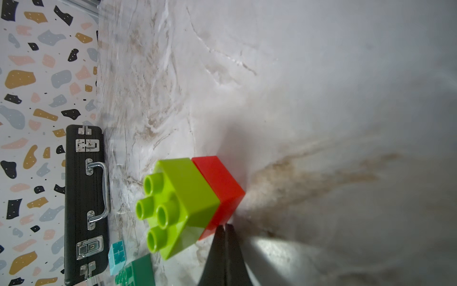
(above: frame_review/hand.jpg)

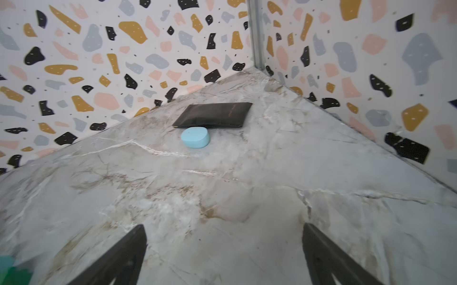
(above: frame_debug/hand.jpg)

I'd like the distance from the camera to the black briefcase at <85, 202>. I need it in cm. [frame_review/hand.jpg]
32.7 cm
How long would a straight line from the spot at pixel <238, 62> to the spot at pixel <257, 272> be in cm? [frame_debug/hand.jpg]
54.5 cm
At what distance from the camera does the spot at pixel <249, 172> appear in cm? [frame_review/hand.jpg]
8.8 cm
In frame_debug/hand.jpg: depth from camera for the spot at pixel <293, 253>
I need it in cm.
18.1 cm
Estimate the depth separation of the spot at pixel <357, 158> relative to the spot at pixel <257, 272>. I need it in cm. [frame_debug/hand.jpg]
6.0 cm
